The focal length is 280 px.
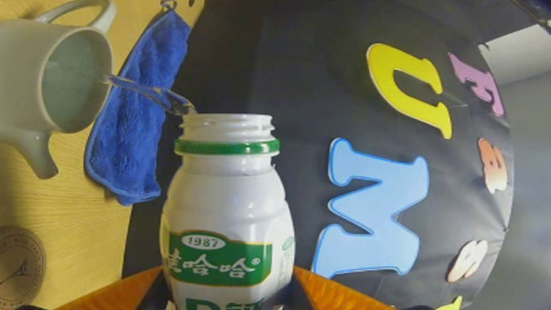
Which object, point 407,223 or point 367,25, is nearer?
point 407,223

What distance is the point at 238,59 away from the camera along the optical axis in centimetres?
62.6

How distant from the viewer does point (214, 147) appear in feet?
0.316

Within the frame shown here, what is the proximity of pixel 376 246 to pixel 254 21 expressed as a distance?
0.723 meters

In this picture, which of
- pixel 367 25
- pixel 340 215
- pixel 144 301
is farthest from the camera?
pixel 367 25

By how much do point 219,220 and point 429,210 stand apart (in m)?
0.643

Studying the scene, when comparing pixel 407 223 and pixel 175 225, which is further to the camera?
pixel 407 223

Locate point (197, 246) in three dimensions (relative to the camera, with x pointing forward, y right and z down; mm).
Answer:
(93, -28, 38)

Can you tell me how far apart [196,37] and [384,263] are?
2.478 ft

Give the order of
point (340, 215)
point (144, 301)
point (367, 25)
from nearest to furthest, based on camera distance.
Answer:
point (144, 301), point (340, 215), point (367, 25)

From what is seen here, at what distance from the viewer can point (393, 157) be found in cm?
60.2

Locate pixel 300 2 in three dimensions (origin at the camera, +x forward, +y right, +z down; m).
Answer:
(0.730, 0.113, -0.535)

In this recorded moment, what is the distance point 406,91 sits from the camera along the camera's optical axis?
0.696 meters

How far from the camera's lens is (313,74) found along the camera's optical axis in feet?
2.108

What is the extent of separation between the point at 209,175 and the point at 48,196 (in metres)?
0.200

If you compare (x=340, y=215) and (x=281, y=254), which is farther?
(x=340, y=215)

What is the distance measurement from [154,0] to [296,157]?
0.415 metres

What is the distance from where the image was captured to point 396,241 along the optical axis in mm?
534

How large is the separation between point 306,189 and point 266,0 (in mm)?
635

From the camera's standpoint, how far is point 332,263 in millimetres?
492

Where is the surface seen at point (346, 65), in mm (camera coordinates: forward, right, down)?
(672, 195, -264)

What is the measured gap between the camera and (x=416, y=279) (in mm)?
519

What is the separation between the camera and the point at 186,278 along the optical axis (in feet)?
0.316
